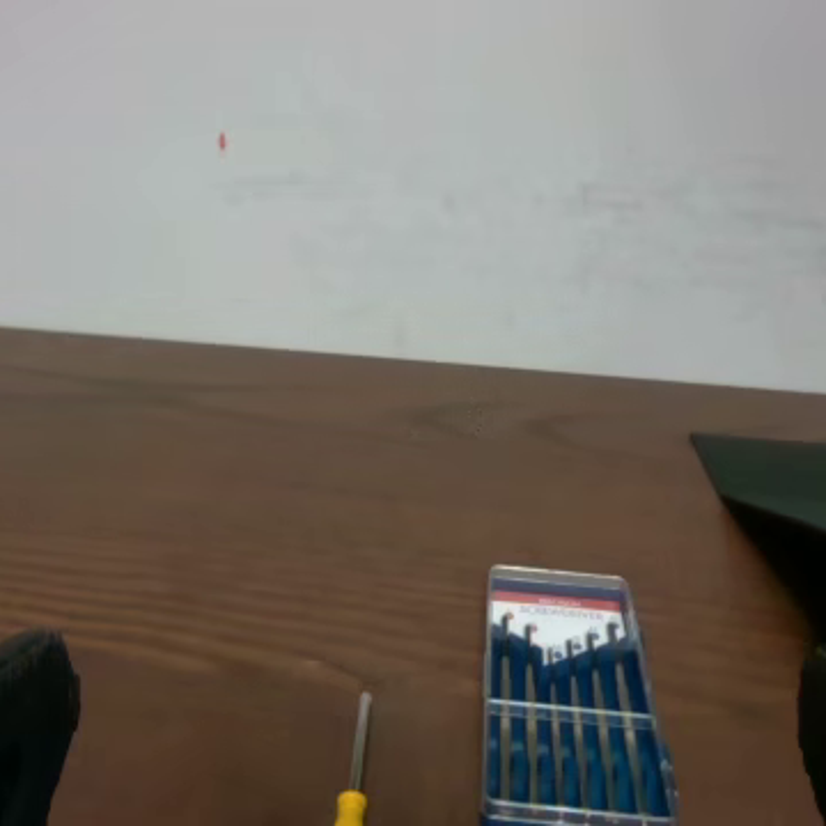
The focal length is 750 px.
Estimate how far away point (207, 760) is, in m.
0.287
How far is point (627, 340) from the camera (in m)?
0.609
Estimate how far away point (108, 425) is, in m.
0.511
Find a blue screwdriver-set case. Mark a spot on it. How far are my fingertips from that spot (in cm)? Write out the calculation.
Where the fingertips would meet: at (434, 678), depth ≈ 9.5 cm
Blue screwdriver-set case: at (577, 758), depth ≈ 28.0 cm
Forward = object depth − fingertip depth = 28.0 − 9.5 = 18.5 cm
Right of the fingertips ≈ 5.2 cm
Down from the fingertips ≈ 9.6 cm
Distance = √(forward² + right² + down²) = √(18.5² + 5.2² + 9.6²) = 21.5 cm
